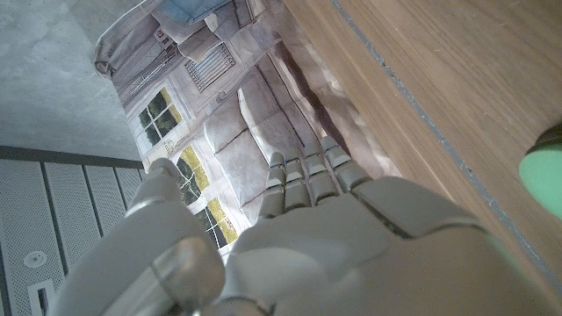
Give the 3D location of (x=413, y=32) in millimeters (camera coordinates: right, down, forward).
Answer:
(165, -146, 236)

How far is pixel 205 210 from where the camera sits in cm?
72.6

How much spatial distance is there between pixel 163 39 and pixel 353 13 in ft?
2.72

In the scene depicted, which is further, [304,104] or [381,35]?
[304,104]

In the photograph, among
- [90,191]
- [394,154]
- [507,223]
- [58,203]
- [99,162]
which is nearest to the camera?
[507,223]

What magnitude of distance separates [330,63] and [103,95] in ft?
3.84

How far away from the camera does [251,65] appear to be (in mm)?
690

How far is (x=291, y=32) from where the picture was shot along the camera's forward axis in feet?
2.21

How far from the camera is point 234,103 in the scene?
658 mm

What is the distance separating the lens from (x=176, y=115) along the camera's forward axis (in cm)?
80.6

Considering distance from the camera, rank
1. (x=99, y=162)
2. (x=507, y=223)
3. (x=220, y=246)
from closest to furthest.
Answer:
(x=507, y=223)
(x=220, y=246)
(x=99, y=162)

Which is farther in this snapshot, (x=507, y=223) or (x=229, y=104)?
(x=229, y=104)

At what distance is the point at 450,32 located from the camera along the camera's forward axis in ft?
0.64

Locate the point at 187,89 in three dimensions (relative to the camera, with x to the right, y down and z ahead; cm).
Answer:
(-36.5, -27.7, 80.1)

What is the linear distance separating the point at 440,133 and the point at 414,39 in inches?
5.22

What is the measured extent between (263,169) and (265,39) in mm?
443

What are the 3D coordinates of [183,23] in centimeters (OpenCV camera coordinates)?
(-38.6, -53.2, 80.7)

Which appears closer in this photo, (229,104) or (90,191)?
(229,104)

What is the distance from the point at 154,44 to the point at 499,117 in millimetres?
1073

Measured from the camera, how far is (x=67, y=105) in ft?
3.24

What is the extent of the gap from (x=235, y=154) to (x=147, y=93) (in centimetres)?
54.5

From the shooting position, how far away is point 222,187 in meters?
0.64

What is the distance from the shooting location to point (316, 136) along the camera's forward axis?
599mm
